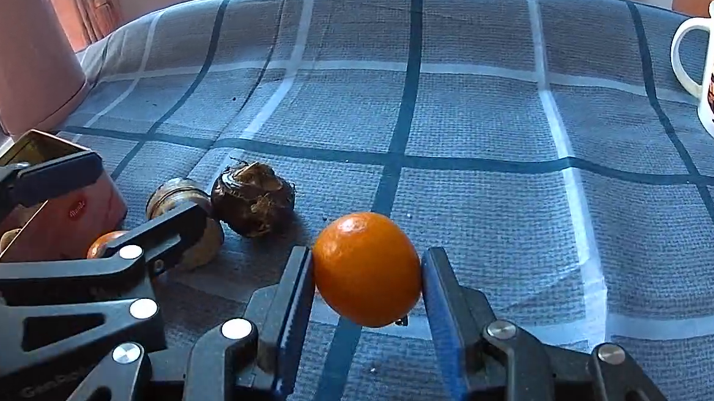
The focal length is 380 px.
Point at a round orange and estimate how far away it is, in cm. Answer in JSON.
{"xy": [366, 262], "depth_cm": 11.1}
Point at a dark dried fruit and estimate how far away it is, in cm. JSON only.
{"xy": [254, 202], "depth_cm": 17.1}
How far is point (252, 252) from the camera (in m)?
0.180
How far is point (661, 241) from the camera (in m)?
0.149
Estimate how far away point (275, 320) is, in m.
0.082
